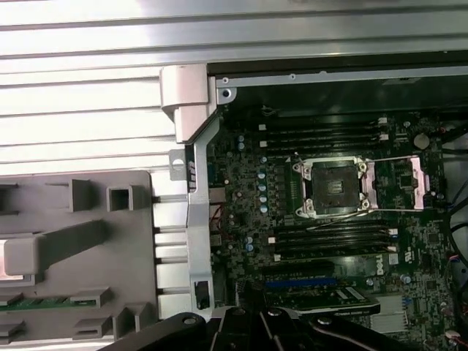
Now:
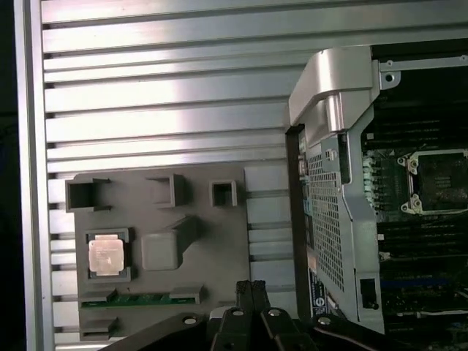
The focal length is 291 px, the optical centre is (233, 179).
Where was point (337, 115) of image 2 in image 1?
[179, 127]
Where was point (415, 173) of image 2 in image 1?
[309, 179]
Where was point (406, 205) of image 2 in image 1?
[301, 209]
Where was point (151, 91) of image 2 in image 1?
[60, 98]
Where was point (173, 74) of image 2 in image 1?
[83, 81]
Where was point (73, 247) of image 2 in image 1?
out of view
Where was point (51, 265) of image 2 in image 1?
out of view
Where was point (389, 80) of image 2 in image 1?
[226, 95]
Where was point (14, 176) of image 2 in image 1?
out of view
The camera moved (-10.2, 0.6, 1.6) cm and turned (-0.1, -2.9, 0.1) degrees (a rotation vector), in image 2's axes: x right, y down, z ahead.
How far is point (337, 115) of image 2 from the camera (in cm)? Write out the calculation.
Match in image 1: (179, 127)
Lens distortion: small
Without the rotation = (179, 127) rotated by (0.1, 2.9, -0.1) degrees = (194, 127)
Parallax in x = 194 − 337 = -143 px
Pixels from centre = 194 − 233 = -39 px
Depth = (focal length × move right − pixels from centre × move ahead) / parallax = (291 × (-10.2) − (-39) × 1.6) / (-143) = (-2968.2 − (-62.4)) / (-143) = -2905.8 / (-143) = 20.3 cm
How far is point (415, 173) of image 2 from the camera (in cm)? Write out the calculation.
Match in image 1: (309, 179)
Lens distortion: small
Without the rotation = (309, 179) rotated by (0.1, 2.9, -0.1) degrees = (325, 178)
Parallax in x = 325 − 415 = -90 px
Pixels from centre = 325 − 233 = 92 px
Depth = (focal length × move right − pixels from centre × move ahead) / parallax = (291 × (-10.2) − 92 × 1.6) / (-90) = (-2968.2 − 147.2) / (-90) = -3115.4 / (-90) = 34.6 cm
